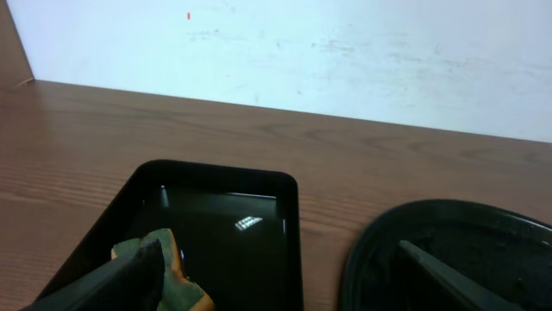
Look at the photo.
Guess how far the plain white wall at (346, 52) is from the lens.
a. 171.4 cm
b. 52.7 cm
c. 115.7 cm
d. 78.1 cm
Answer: b. 52.7 cm
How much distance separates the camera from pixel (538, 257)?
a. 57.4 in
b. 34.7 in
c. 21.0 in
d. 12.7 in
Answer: d. 12.7 in
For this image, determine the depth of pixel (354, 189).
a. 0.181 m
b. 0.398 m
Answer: b. 0.398 m
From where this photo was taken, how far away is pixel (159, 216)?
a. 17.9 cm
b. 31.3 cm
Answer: b. 31.3 cm
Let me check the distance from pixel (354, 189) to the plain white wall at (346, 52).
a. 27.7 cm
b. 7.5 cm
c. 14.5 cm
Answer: a. 27.7 cm
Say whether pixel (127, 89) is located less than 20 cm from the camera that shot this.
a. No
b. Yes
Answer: a. No
